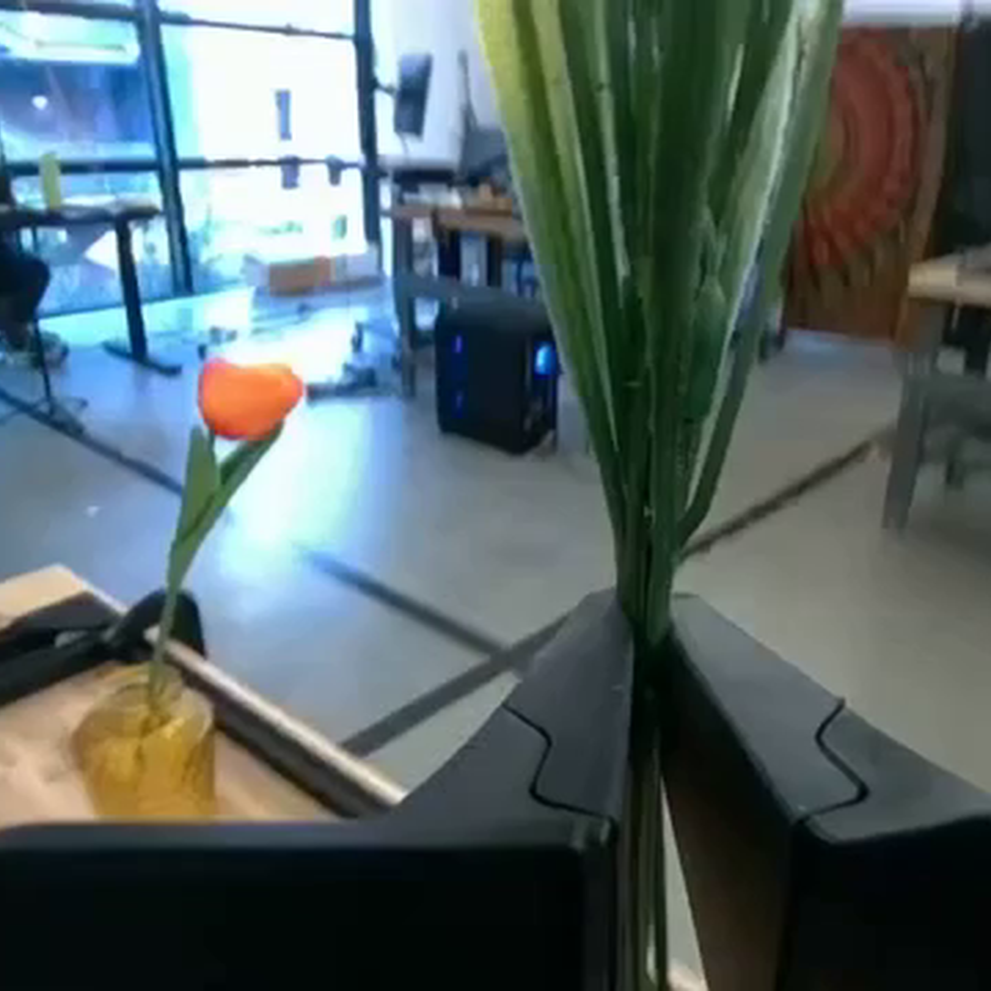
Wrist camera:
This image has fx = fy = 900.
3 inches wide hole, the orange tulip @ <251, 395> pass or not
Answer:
Yes
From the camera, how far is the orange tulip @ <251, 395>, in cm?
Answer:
38 centimetres
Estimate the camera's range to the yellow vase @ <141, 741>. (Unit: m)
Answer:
0.48 metres
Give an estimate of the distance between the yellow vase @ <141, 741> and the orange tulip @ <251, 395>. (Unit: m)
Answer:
0.23 metres
